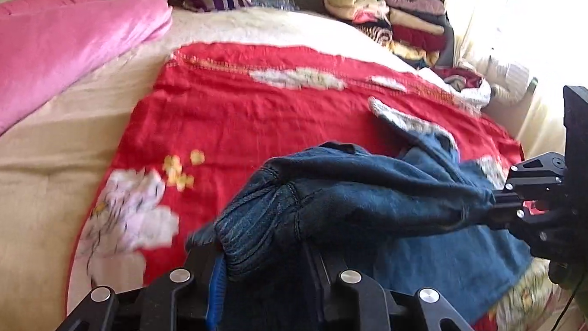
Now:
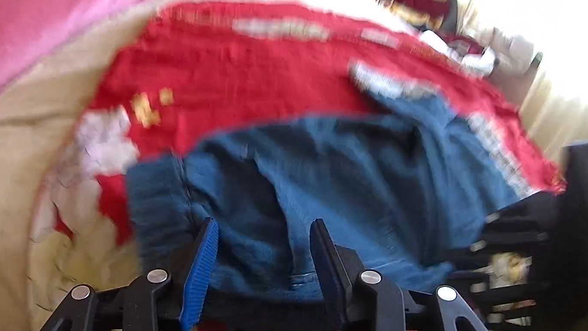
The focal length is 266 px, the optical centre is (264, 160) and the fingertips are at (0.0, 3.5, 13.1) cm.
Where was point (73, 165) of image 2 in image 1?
[107, 234]
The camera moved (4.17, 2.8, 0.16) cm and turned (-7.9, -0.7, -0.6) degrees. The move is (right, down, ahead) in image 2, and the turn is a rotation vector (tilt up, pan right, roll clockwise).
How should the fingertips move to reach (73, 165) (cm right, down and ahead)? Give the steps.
Match in image 1: (107, 234)
Lens distortion: too large to triangulate
Depth ≈ 18.3 cm
Right of the camera ≈ -16.3 cm
Down from the camera ≈ 0.4 cm
From the fingertips = (right, down, depth) - fingertips = (-16.3, 0.4, 18.3) - (0.0, 3.5, 13.1) = (-16.3, -3.1, 5.2) cm
Between the fingers? no
